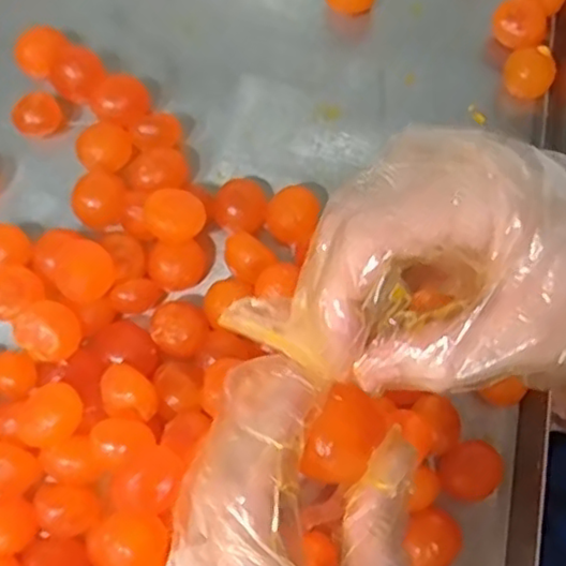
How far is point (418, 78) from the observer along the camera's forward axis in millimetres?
446

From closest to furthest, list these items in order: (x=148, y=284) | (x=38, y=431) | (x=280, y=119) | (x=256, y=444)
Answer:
(x=256, y=444)
(x=38, y=431)
(x=148, y=284)
(x=280, y=119)

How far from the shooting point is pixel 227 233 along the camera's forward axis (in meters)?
0.417

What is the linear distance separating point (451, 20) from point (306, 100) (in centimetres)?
11.2

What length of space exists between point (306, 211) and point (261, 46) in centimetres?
13.0

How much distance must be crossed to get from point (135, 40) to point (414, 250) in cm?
33.9

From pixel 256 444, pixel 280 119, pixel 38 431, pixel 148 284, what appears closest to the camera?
pixel 256 444

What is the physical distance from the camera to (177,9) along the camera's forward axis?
1.530 feet

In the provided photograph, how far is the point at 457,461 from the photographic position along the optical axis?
35.5 cm

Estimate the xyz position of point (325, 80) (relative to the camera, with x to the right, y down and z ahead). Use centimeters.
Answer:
(2.8, -13.0, 45.0)

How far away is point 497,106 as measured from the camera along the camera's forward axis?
443 millimetres

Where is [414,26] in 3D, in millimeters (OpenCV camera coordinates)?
(87, -169, 458)

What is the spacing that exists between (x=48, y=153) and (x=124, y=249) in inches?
3.69

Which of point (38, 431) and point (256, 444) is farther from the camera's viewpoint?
point (38, 431)

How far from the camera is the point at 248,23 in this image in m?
0.464

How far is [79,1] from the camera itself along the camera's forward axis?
0.469m

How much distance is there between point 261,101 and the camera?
44.7cm

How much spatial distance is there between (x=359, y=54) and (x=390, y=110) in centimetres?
4.6

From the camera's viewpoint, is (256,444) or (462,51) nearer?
(256,444)

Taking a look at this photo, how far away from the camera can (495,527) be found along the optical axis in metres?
0.366

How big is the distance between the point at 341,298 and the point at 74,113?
0.320m

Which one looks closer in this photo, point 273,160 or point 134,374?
point 134,374

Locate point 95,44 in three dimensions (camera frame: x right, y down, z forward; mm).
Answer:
(-119, -153, 461)
